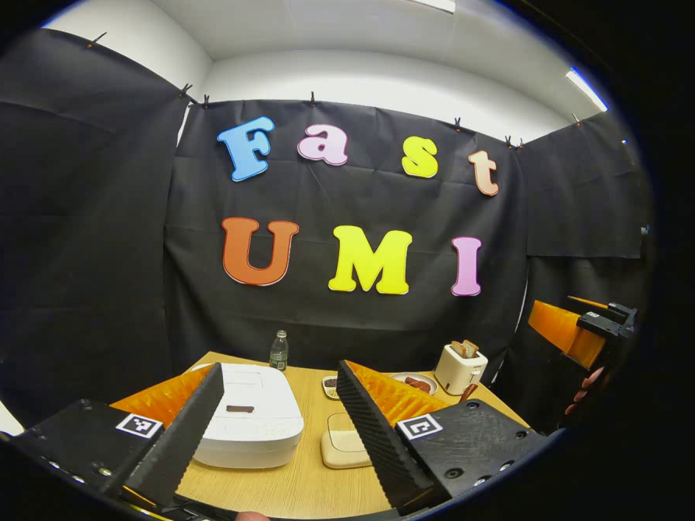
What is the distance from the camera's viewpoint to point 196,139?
851mm

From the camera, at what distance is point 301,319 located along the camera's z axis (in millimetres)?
930

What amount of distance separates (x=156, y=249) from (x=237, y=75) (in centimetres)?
126.1

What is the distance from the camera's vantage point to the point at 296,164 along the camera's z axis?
947mm

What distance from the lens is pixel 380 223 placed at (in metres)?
0.996

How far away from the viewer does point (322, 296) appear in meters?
0.950

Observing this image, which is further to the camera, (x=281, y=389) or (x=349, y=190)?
(x=349, y=190)

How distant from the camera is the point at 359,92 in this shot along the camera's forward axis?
1.031m

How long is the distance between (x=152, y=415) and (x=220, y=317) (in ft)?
3.098

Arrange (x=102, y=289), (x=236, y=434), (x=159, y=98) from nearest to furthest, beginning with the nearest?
1. (x=236, y=434)
2. (x=102, y=289)
3. (x=159, y=98)

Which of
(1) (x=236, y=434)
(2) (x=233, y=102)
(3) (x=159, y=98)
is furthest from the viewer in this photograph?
(2) (x=233, y=102)

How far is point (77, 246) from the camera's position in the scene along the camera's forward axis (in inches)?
16.12

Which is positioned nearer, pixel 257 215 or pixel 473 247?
pixel 257 215

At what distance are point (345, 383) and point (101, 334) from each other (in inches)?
35.68

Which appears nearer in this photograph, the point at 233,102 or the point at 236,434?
the point at 236,434

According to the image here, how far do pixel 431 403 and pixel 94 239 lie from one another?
0.919 m

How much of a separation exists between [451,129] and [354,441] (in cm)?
142.8

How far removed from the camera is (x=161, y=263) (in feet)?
2.584

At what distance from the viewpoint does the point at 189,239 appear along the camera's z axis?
845mm

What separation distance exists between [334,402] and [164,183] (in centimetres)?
110.4

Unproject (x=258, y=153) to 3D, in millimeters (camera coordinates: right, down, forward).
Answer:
(-358, -527, 926)

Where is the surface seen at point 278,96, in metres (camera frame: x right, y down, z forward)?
(-0.300, -0.980, 1.001)

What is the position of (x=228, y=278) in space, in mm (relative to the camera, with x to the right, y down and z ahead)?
(-459, 80, 890)
